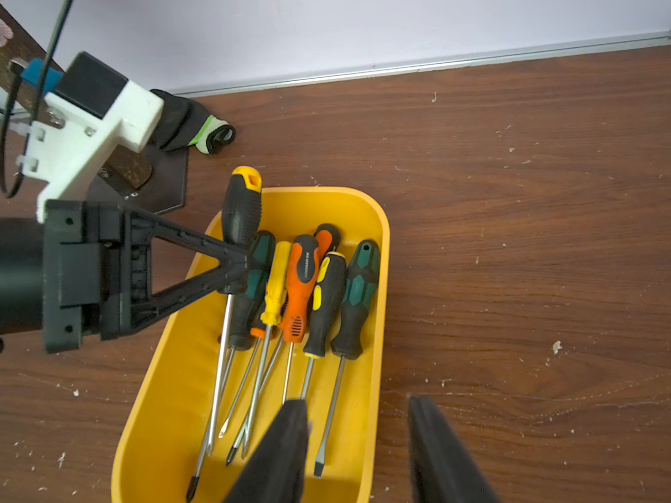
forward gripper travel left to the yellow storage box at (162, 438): 8.9 centimeters
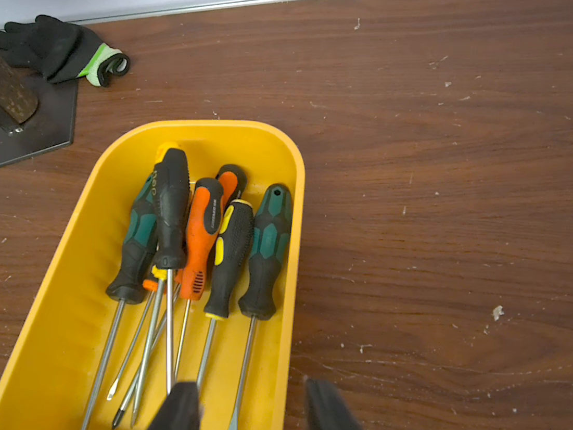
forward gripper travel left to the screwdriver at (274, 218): 17.5 centimeters
